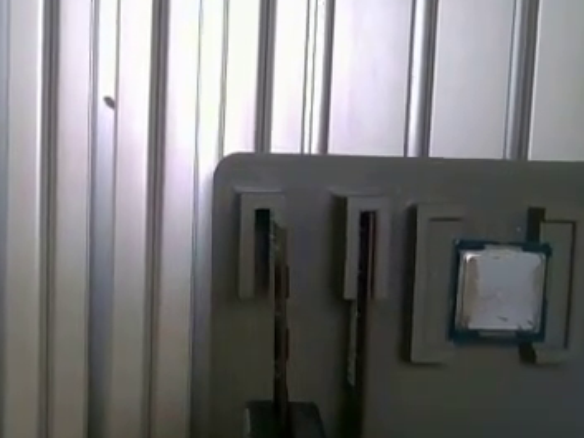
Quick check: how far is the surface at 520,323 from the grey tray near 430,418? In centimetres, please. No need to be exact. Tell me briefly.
Looks like 5cm.

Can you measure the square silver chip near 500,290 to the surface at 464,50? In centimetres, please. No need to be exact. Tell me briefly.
Close to 9cm.

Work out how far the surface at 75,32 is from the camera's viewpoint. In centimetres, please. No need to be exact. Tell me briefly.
Somewhere near 24cm.

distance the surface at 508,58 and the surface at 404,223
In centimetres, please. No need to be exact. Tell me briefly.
It comes to 8cm.

